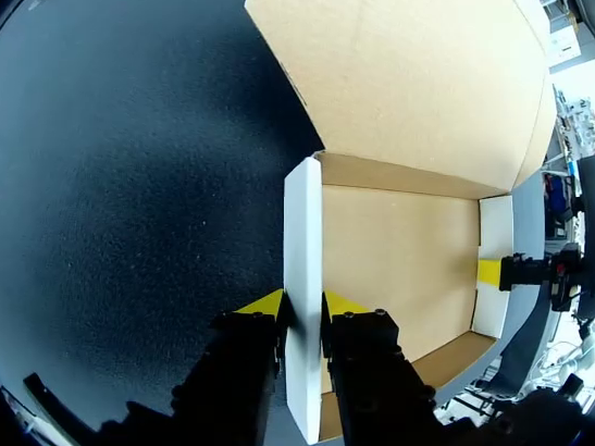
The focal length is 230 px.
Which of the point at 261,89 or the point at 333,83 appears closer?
the point at 333,83

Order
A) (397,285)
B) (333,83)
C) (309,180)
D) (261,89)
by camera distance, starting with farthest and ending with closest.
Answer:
(397,285) → (261,89) → (309,180) → (333,83)

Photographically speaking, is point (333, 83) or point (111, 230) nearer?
point (333, 83)

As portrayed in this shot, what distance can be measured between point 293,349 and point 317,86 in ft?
0.35

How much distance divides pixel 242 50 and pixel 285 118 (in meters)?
0.05

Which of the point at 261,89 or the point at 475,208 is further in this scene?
the point at 475,208

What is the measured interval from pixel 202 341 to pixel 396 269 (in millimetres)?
118

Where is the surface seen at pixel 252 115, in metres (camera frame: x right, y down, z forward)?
(-0.024, -0.056, 0.109)

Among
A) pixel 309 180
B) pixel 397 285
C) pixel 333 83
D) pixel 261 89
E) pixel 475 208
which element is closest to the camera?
pixel 333 83

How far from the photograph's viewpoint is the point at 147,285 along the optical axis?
9.2 centimetres

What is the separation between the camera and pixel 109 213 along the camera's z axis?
8.6 cm

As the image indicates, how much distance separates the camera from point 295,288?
3.70 inches

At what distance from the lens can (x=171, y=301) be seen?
9.6 cm

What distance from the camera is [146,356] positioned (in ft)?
0.29

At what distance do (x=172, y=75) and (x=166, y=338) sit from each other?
0.14 meters

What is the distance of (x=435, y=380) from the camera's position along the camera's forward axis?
10.9 cm

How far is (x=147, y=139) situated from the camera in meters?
0.09

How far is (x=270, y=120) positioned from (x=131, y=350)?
149mm

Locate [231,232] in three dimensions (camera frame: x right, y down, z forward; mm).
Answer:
(-31, 5, 106)

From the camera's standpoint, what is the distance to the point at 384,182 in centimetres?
11.2

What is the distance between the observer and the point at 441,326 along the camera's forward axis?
0.489 feet

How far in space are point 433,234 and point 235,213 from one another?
0.13 m

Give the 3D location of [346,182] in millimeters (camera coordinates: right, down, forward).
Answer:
(25, -21, 113)
